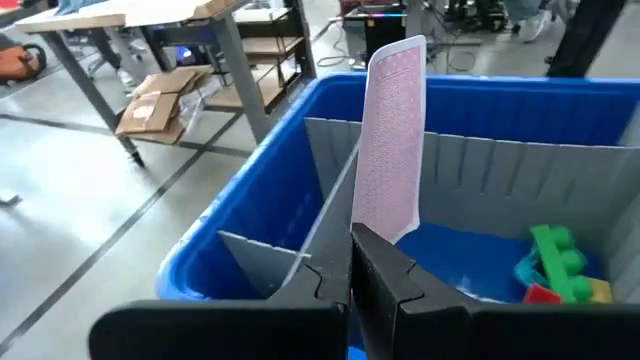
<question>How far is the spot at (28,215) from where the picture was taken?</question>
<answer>Depth: 207.7 cm.</answer>
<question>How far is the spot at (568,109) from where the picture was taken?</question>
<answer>Depth: 38.3 cm.</answer>
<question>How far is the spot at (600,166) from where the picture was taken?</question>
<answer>Depth: 34.6 cm.</answer>
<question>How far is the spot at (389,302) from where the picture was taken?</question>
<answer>Depth: 6.4 cm.</answer>
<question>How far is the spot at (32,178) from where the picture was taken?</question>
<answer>Depth: 239.6 cm.</answer>
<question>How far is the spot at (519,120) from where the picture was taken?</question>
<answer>Depth: 41.0 cm.</answer>
